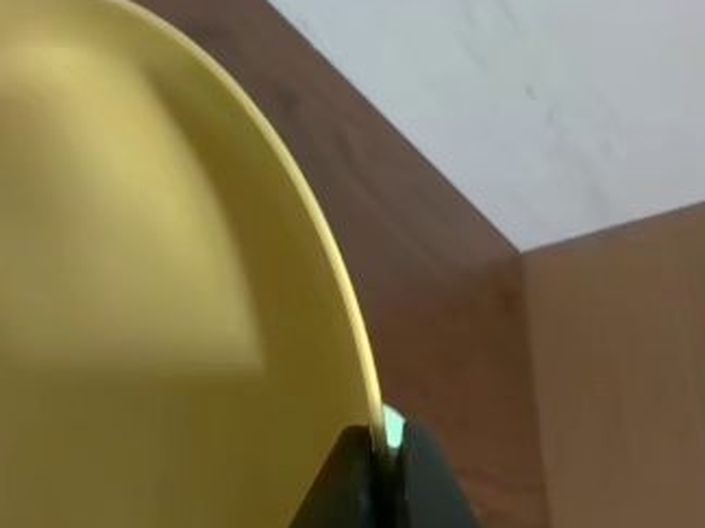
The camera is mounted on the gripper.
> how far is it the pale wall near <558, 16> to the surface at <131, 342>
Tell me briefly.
roughly 52.6 cm
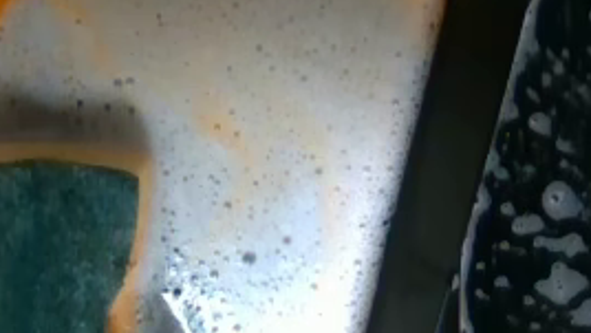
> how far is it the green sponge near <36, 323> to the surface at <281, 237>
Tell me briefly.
roughly 6.9 cm
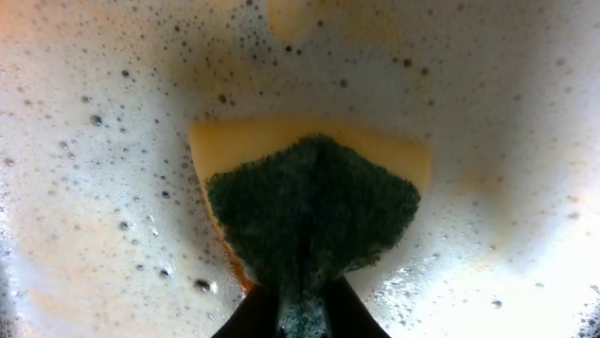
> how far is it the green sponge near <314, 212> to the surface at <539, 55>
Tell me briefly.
roughly 6.1 cm
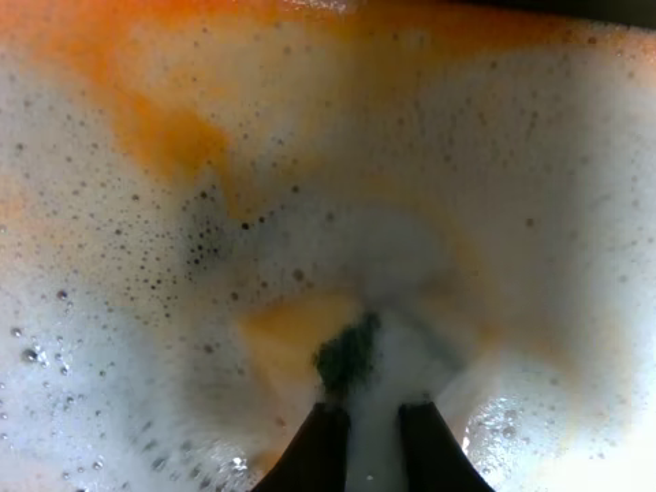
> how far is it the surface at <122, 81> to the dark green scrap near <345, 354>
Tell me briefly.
roughly 6.5 cm
